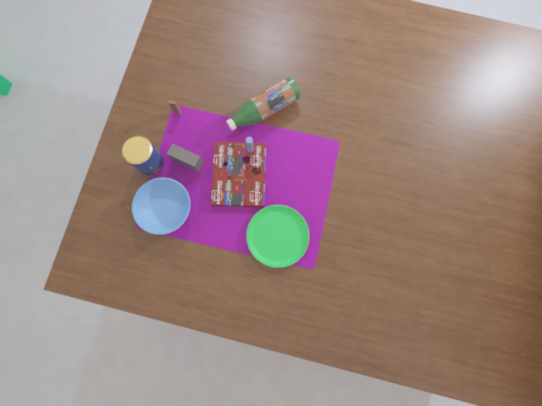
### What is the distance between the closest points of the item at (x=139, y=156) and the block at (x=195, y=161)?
around 0.8 inches

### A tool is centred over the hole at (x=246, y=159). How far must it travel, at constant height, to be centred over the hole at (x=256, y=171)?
around 1.7 inches

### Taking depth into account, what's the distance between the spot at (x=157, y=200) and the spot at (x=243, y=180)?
around 9.3 inches

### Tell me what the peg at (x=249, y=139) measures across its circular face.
around 0.7 inches

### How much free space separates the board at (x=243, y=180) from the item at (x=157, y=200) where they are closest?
around 2.2 inches

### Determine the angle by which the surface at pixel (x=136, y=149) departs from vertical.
around 90°

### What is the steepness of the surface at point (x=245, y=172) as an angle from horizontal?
around 0°

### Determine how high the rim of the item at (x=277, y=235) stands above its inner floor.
around 0.4 inches

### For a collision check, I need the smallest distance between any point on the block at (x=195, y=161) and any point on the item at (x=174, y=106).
around 4.2 inches

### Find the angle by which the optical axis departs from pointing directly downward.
around 12°

